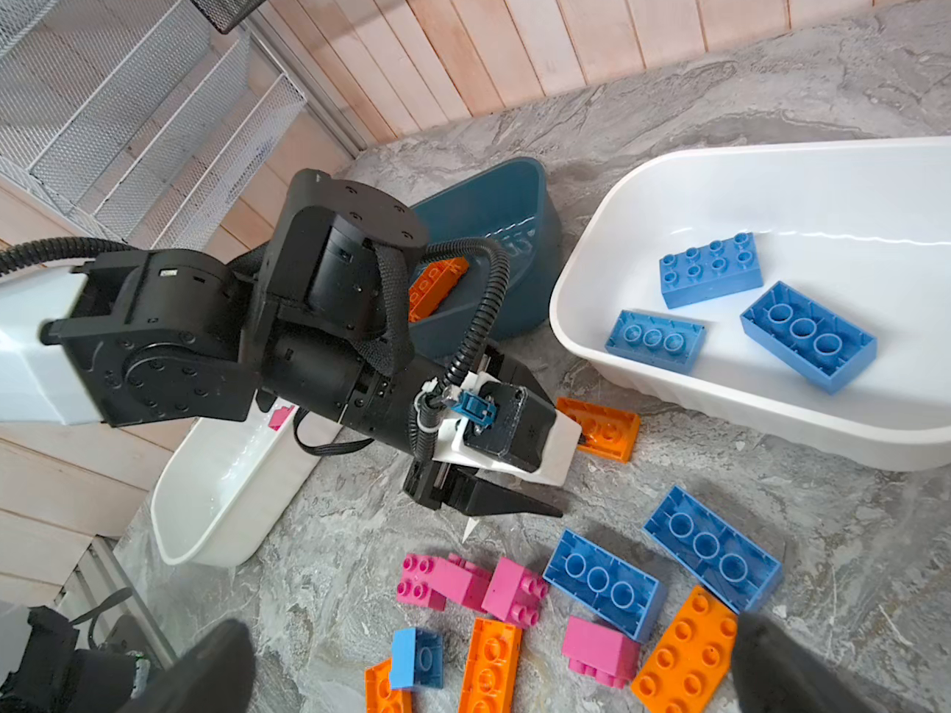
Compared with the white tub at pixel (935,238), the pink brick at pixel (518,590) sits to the left in the photo.
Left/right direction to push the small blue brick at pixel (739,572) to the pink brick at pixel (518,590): left.
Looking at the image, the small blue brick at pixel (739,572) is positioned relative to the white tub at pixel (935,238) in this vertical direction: down.
